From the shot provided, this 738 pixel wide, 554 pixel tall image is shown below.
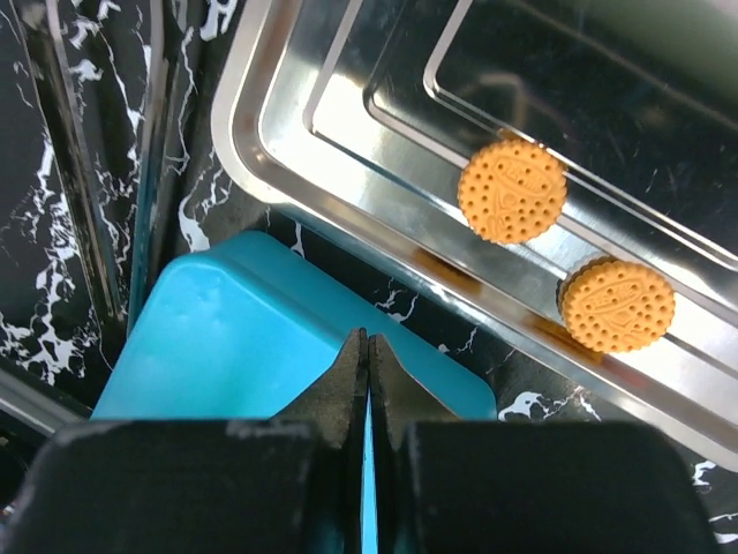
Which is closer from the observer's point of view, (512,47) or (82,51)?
(512,47)

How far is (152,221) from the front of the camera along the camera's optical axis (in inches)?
9.81

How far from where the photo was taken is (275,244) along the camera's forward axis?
240 millimetres

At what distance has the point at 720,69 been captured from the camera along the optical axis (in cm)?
18.3

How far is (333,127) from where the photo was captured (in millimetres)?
224

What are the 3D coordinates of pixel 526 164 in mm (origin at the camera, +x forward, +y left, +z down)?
(201, -68, -52)

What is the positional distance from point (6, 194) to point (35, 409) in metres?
0.171

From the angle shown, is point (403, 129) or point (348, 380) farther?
point (403, 129)

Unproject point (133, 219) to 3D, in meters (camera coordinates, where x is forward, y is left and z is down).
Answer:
(0.268, 0.144, -0.037)

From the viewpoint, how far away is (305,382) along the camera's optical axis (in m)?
0.203

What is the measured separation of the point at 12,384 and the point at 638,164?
44.5cm

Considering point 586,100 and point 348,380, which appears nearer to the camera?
point 348,380

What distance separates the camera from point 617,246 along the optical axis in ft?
0.703

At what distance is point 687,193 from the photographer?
0.201m

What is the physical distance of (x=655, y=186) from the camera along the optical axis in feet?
0.664

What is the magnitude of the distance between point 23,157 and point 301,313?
0.213m

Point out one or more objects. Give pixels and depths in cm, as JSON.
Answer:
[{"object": "steel tray", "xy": [346, 162], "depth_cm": 22.9}, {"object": "apparently lidded teal box", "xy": [232, 346], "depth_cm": 20.4}]
